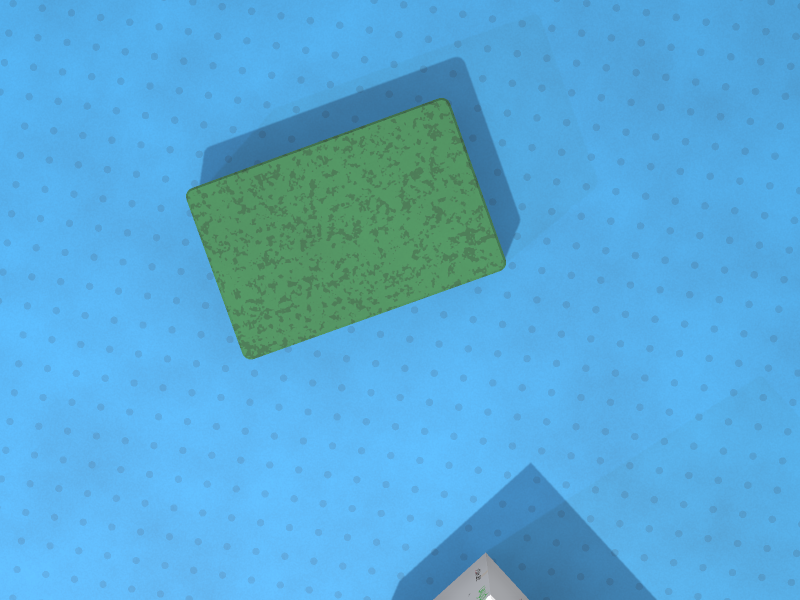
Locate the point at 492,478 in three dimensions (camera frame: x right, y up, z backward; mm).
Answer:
(38, -74, -602)

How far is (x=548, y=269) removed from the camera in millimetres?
597

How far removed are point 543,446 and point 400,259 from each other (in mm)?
101

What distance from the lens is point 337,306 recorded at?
0.573 metres

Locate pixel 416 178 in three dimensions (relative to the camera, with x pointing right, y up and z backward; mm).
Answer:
(6, 48, -570)

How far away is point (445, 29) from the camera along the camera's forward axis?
23.40 inches

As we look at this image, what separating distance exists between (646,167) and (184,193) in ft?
0.626

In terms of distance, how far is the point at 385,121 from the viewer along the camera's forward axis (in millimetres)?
569

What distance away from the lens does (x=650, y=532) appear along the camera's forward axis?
60.1 centimetres

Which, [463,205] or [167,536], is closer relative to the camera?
[463,205]

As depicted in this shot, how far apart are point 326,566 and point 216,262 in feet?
0.449

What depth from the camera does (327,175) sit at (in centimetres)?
57.1

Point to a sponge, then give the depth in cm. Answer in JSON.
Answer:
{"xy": [346, 229], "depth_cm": 57.2}

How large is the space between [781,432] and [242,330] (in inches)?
8.85

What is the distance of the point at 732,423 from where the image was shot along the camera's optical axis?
597 mm

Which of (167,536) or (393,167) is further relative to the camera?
(167,536)

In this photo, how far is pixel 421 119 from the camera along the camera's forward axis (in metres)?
0.569
